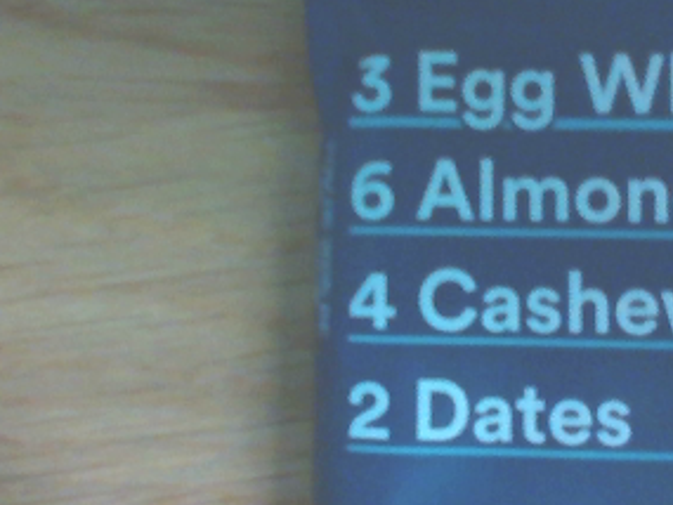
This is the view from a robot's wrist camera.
The direct distance between pixel (239, 340) and the protein bar at (582, 263) works out to 4.2 cm.
Relative to the camera, the protein bar at (582, 263) sits at a depth of 16.3 cm.
The distance from the camera to pixel (239, 340) is 17.5 cm.
Along the camera's viewing axis, pixel (586, 260) is 16.3 cm out.
The distance between the lens and pixel (430, 164) is 16.4 cm.
The estimated depth of pixel (513, 463) from the camera is 16.1 cm.
From where the picture was taken, pixel (211, 29) is about 17.5 cm away.
Straight-line distance, pixel (211, 29) to pixel (582, 345): 5.8 cm.
